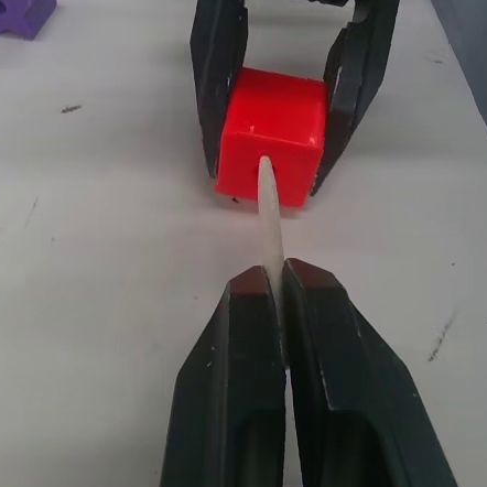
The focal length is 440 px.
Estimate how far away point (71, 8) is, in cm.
20.7
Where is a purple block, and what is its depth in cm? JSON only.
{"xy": [14, 3], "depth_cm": 17.7}
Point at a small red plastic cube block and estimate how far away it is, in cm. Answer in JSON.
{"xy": [277, 111], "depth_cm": 12.8}
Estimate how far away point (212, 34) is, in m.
0.129
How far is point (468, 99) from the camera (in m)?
0.181
